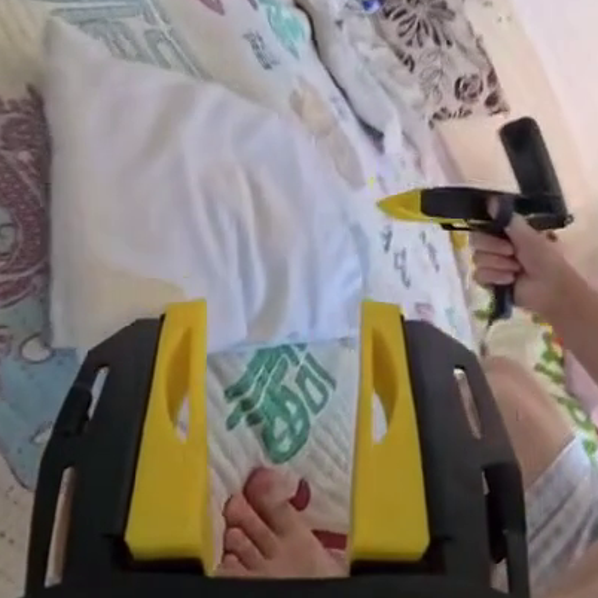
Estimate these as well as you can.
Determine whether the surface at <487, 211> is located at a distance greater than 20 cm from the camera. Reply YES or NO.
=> YES
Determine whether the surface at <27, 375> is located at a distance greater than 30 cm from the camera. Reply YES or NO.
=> NO
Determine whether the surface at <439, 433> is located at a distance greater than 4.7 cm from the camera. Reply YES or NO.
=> YES
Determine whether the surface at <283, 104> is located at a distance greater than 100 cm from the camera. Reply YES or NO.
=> NO
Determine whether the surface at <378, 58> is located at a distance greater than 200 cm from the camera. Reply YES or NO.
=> NO
